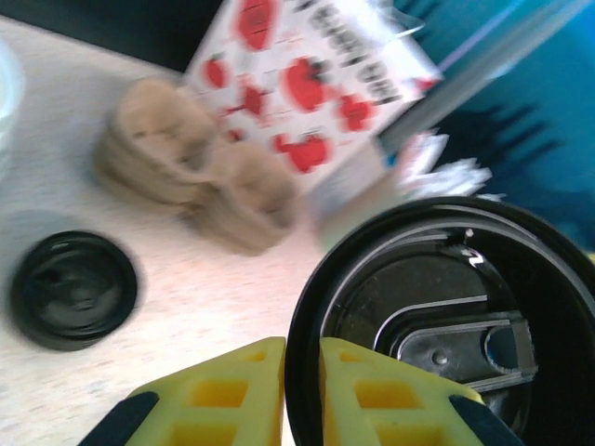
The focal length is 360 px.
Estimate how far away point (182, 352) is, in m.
0.356
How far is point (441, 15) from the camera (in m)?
0.607
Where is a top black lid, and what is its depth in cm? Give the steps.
Position in the image: (75, 283)
Edges: (31, 251), (112, 331)
Size in the image = sqrt((112 - 31)**2 + (331 - 251)**2) = 114 px
Actual size ~ 8.3 cm
Distance = focal length * actual size / size in the image = 360 * 8.3 / 114 = 26.2 cm
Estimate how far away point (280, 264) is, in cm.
49.4
